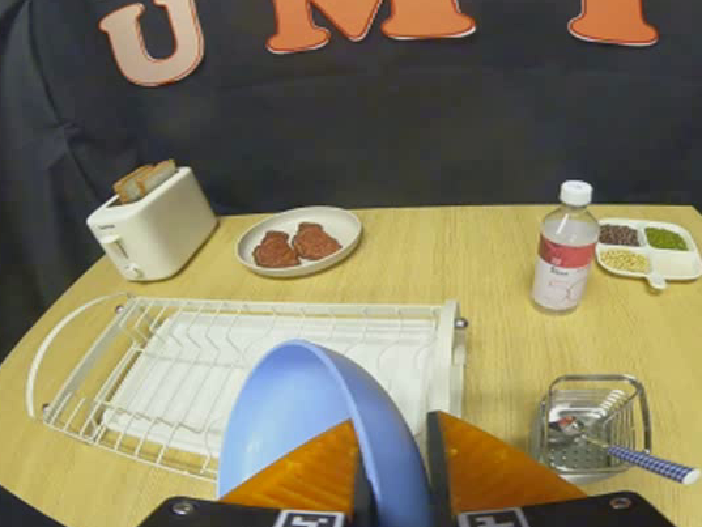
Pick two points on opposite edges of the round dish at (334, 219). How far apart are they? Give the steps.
Real span ≈ 19.7 cm
Edge pixels: (238, 257), (361, 226)
Span in pixels = sqrt((361 - 238)^2 + (257 - 226)^2) = 127 px
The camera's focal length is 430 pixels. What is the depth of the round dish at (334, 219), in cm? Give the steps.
Distance from the camera = focal length * real span / span in pixels = 430 * 19.7 / 127 = 66.7 cm
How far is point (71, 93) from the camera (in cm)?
64.2
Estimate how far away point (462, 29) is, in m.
0.51
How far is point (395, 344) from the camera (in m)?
0.44
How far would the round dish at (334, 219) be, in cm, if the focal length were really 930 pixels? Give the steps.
Distance from the camera = focal length * real span / span in pixels = 930 * 19.7 / 127 = 144.3 cm
